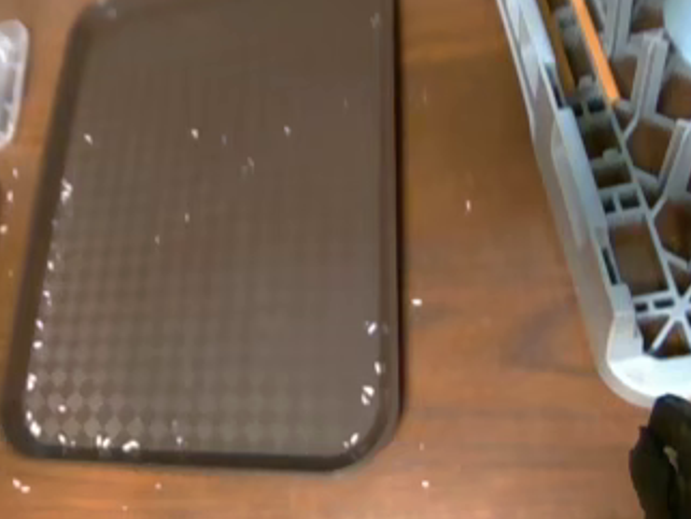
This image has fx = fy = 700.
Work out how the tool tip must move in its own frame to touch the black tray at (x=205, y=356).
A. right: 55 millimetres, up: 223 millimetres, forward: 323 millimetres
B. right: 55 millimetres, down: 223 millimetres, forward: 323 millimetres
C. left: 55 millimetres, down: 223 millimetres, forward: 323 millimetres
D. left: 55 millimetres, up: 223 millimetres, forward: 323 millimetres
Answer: C.
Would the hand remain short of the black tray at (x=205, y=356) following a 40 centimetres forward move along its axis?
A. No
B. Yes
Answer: A.
